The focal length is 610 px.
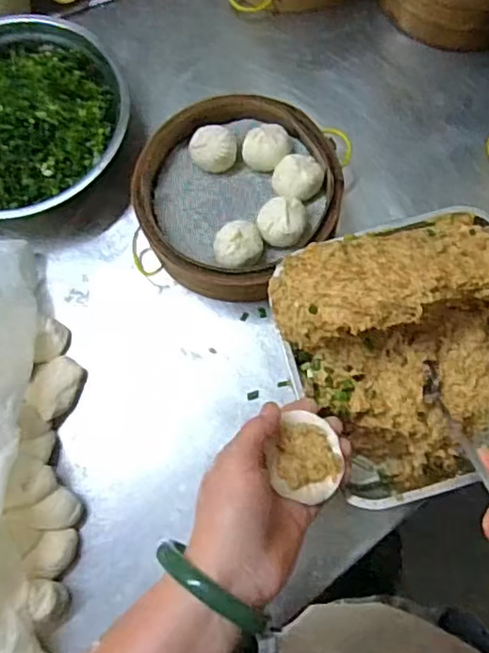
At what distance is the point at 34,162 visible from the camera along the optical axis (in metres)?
0.554

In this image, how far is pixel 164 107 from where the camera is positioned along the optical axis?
1.949ft

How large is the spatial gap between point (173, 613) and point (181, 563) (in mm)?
24

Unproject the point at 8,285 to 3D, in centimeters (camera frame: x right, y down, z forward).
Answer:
(-19.6, -3.6, 52.0)

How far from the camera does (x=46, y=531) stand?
0.502 meters

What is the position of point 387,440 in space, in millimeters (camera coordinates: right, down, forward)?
(112, 88, 487)

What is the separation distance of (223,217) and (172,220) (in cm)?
4.5

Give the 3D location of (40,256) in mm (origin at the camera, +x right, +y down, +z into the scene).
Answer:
(-190, -66, 579)

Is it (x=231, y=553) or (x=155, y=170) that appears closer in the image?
(x=231, y=553)

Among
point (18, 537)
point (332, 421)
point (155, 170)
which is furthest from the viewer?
point (155, 170)

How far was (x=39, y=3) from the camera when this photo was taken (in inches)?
24.91

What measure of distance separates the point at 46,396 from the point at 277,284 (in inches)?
8.59

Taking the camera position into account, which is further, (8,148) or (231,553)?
(8,148)

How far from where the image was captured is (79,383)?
544 mm

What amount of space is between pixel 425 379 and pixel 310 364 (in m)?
0.086

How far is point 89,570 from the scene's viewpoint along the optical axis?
1.692ft

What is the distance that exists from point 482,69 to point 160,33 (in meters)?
0.335

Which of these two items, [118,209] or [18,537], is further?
[118,209]

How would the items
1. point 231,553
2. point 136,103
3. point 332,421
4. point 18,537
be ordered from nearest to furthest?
point 231,553 < point 332,421 < point 18,537 < point 136,103

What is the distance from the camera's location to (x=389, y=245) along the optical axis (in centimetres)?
43.0

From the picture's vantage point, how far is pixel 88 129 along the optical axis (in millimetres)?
574

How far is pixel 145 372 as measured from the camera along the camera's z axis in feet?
2.073

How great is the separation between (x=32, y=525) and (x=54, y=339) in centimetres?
14.9
